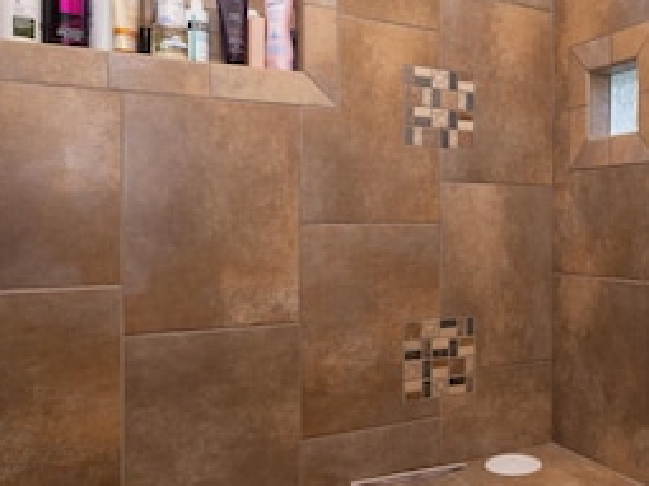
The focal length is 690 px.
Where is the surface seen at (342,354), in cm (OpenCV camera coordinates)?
(6, 28, 175)

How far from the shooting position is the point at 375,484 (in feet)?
5.72

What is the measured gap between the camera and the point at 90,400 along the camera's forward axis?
160 centimetres

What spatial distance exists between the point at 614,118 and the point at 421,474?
108 cm

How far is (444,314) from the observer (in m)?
1.82

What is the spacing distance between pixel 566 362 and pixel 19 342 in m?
1.28

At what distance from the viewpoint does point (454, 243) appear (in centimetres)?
182

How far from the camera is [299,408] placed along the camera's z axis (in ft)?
5.63

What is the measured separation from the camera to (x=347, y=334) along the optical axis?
68.9 inches

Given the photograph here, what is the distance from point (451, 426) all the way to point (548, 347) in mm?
360

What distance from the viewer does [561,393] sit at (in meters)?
1.86

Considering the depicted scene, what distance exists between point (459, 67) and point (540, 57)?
269mm

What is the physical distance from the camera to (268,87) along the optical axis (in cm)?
167

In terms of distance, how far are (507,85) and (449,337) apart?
2.35 feet

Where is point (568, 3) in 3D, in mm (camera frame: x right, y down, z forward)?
(685, -676, 1821)

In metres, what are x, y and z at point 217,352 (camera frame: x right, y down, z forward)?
(-0.21, 0.25, 1.67)

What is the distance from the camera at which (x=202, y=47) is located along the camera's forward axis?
1677 millimetres

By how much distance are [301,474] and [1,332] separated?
0.69 m
